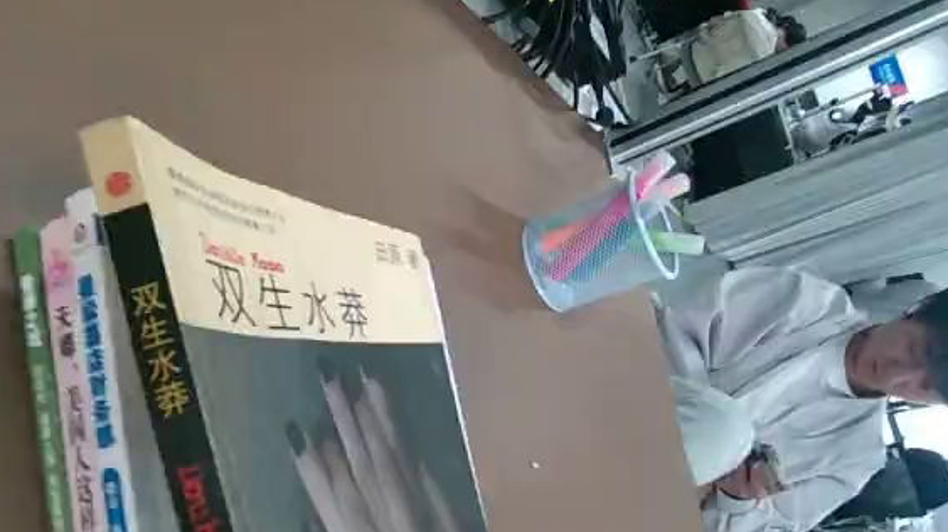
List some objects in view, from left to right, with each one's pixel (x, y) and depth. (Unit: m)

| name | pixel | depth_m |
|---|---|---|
| pink marker | [585, 236] | 0.502 |
| clear plastic cup | [601, 244] | 0.494 |

